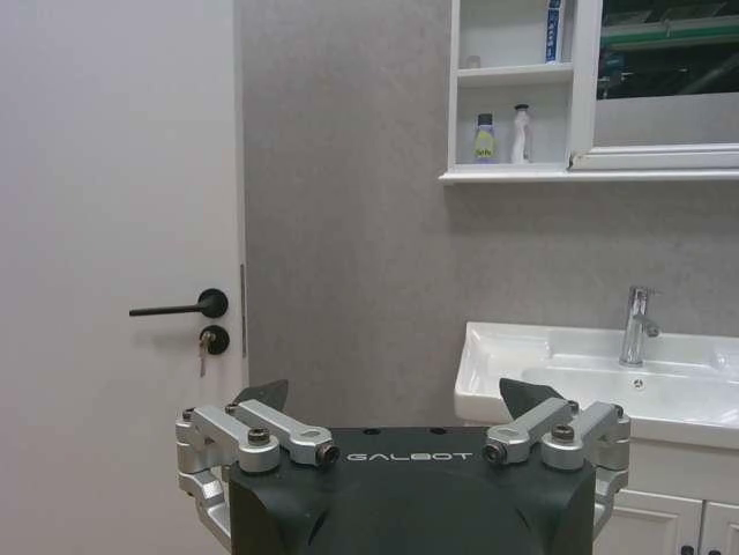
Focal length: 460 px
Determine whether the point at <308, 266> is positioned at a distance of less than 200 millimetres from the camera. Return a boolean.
false
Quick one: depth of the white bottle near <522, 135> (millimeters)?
249
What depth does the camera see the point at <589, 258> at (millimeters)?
268
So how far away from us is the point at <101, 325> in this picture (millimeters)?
206
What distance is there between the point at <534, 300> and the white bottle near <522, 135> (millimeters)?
98
